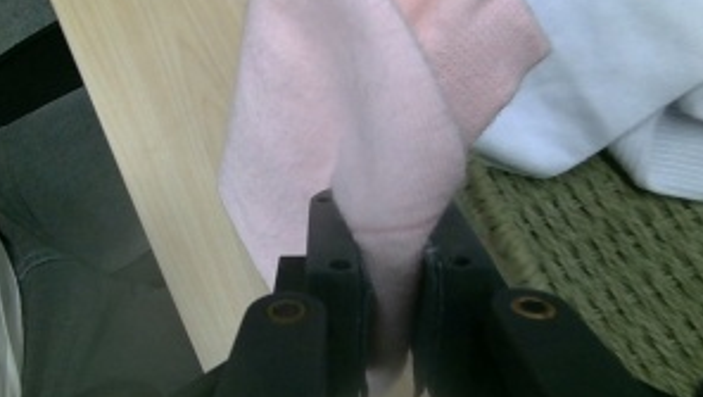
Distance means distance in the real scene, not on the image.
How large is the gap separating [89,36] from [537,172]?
0.930 feet

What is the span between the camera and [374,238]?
3.51 inches

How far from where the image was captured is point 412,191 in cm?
8.4

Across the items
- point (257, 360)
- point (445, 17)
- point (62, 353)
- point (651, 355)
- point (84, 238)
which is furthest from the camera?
point (84, 238)

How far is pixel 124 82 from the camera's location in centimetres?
31.8

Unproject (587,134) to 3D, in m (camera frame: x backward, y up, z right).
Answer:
(-0.244, 0.030, 0.110)

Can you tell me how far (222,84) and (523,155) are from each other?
175 mm

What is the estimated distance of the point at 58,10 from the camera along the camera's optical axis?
1.084 ft

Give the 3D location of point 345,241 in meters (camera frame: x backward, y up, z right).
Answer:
(-0.087, -0.007, -0.001)

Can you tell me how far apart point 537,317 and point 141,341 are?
15.85 inches

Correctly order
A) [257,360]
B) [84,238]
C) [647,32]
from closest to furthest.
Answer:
[257,360] → [647,32] → [84,238]

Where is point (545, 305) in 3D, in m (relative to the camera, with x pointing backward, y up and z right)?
(-0.072, -0.015, 0.026)

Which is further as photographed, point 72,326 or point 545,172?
point 72,326

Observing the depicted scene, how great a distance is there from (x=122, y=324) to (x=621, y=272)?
1.183ft

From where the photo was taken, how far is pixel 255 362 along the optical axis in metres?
0.060

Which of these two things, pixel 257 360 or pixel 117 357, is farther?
pixel 117 357

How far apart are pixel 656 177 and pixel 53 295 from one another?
0.418 meters

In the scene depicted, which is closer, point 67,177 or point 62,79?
point 67,177

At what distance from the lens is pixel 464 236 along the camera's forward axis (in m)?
0.087

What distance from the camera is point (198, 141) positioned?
0.307 metres

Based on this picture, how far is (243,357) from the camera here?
61 mm

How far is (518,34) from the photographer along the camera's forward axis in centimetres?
8.8

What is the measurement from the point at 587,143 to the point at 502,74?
0.577 feet
